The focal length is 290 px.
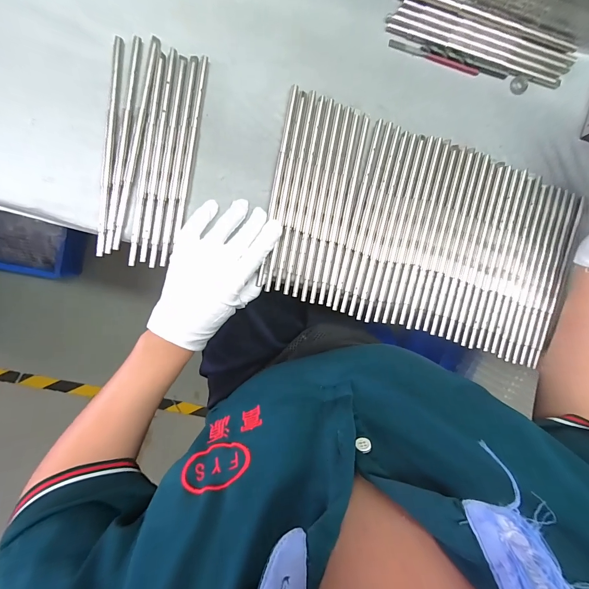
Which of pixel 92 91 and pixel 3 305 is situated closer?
pixel 92 91

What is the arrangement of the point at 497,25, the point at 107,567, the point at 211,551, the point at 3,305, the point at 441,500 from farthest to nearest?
the point at 3,305
the point at 497,25
the point at 107,567
the point at 211,551
the point at 441,500

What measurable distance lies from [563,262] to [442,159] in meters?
0.188

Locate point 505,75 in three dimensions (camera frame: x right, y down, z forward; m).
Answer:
(0.243, -0.251, 0.328)

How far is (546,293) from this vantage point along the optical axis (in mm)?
336

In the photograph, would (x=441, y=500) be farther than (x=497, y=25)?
No

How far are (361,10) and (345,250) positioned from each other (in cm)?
25.3

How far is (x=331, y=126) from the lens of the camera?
0.314 m

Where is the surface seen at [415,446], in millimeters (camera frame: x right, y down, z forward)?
(80, 100, 188)

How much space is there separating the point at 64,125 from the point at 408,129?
351 millimetres

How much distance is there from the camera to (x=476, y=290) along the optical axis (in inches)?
13.01

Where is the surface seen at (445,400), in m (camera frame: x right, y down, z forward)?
(0.115, 0.080, 0.216)

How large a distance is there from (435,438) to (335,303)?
0.164 meters

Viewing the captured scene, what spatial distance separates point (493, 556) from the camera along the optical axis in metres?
0.126

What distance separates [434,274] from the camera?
326 mm

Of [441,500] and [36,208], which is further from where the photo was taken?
[36,208]

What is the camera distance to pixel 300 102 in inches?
12.25

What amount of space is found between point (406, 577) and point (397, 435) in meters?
0.075

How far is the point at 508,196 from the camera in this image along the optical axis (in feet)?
1.085

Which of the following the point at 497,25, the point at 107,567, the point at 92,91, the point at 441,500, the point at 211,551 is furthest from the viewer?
the point at 497,25

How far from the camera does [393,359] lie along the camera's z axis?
26.1 cm

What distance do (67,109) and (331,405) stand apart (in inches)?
14.54

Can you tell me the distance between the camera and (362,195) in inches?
12.54
